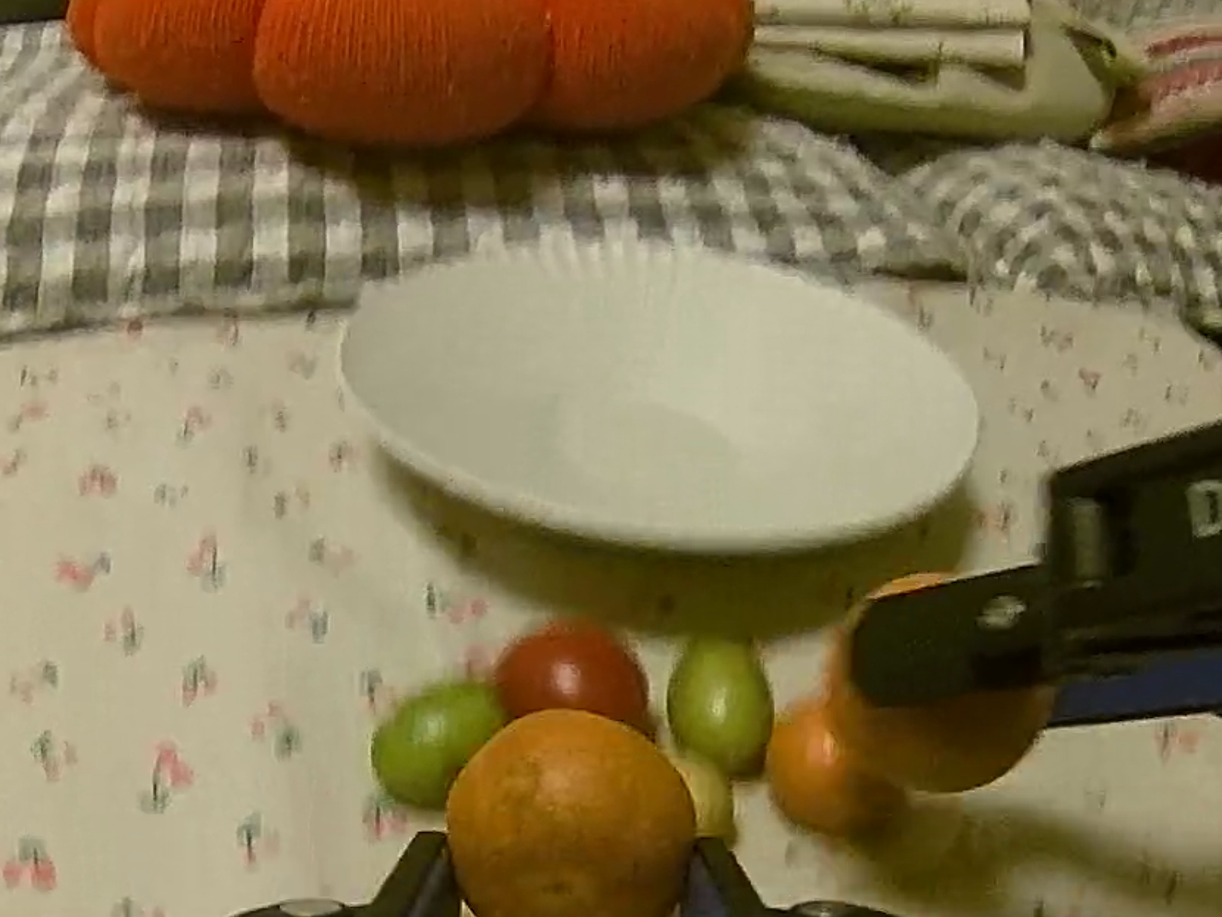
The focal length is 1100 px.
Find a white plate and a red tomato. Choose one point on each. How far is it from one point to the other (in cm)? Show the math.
White plate: pixel (614, 393), depth ≈ 39.8 cm
Red tomato: pixel (566, 666), depth ≈ 25.4 cm
Difference in the image plane ≈ 9.3 cm
Depth difference = 39.8 − 25.4 = 14.4 cm
Distance = √(difference in the image plane² + depth difference²) = √(9.3² + 14.4²) = 17.1 cm
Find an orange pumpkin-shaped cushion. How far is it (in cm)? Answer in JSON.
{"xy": [368, 28], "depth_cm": 40.0}
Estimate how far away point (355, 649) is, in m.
0.283
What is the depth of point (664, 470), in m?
0.365
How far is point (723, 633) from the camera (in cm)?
30.5
